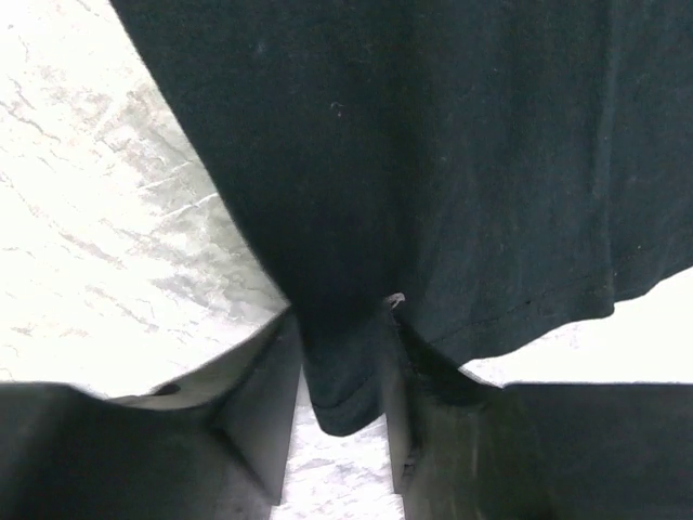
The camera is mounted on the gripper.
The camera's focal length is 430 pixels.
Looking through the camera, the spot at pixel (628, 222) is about 17.6 cm away.
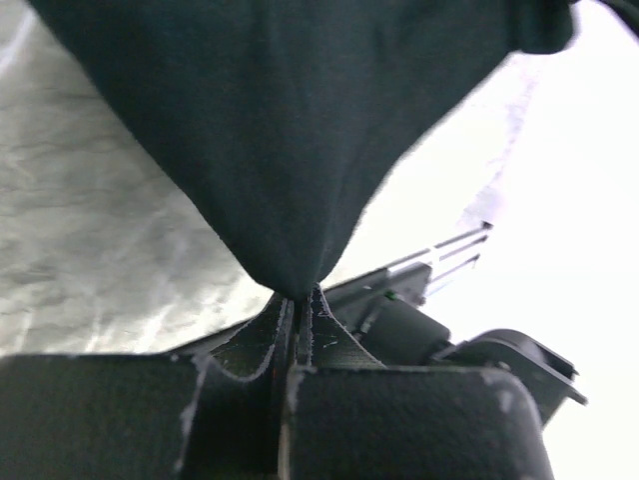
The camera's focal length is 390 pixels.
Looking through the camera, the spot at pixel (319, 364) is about 7.4 cm away.
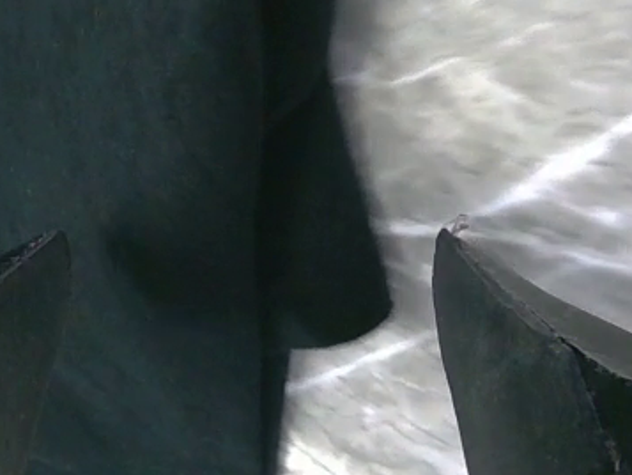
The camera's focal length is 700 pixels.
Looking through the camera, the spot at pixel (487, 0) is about 13.6 cm away.
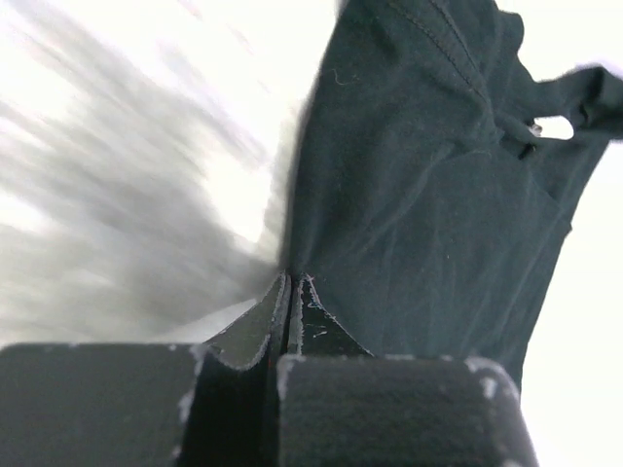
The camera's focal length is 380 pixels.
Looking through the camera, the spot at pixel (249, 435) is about 6.1 cm away.
